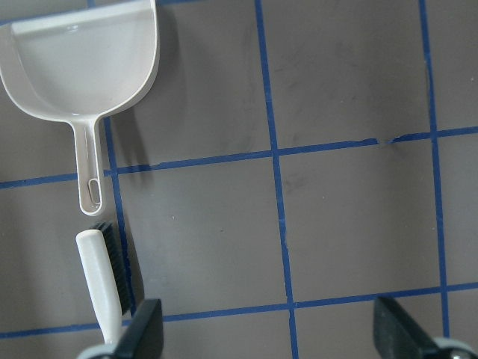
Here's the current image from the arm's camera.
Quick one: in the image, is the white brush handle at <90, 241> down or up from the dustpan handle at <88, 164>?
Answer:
Down
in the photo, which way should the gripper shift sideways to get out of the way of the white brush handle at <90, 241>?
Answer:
Right
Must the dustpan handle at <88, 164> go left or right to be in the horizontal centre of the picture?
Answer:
Right
